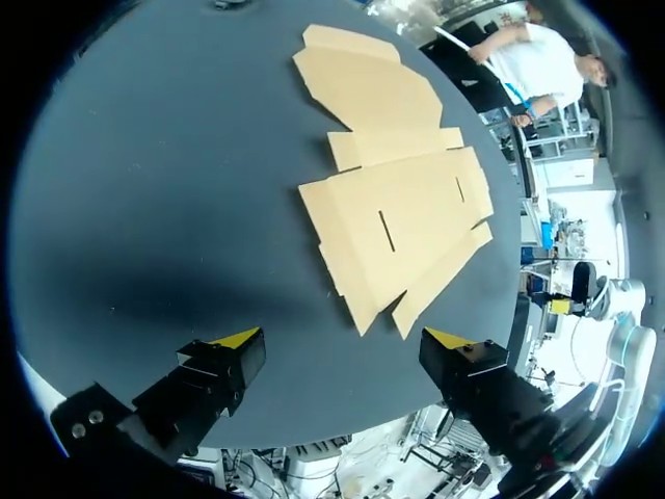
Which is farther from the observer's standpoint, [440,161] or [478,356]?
[440,161]

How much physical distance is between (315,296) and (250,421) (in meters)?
0.132

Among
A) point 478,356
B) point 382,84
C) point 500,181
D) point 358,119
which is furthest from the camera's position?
point 500,181

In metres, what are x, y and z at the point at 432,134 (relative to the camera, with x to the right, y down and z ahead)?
(0.139, -0.187, 0.277)

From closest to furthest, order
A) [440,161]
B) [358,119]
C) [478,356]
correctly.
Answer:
1. [478,356]
2. [358,119]
3. [440,161]

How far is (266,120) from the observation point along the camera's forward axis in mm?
153

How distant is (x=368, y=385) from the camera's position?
0.210 metres

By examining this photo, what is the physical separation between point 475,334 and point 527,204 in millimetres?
1245

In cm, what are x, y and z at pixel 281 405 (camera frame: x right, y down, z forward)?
(-5.4, 13.3, 15.7)

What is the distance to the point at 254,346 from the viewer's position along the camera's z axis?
0.314ft

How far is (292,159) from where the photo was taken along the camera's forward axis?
0.167 metres

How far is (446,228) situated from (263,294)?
0.254m

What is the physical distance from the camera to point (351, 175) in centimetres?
19.8

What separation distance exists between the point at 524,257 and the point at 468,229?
382.3cm

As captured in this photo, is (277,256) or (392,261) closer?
(277,256)

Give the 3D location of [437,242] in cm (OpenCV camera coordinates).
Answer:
(12.8, -1.9, 27.2)

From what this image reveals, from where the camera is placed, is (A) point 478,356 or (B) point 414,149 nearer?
(A) point 478,356

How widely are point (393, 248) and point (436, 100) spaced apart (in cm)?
29.5

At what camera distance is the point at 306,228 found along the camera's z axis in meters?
0.174

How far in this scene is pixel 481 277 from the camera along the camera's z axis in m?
0.363

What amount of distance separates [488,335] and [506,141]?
342.2 centimetres

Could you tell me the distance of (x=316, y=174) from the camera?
0.587 feet

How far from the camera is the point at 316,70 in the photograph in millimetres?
172
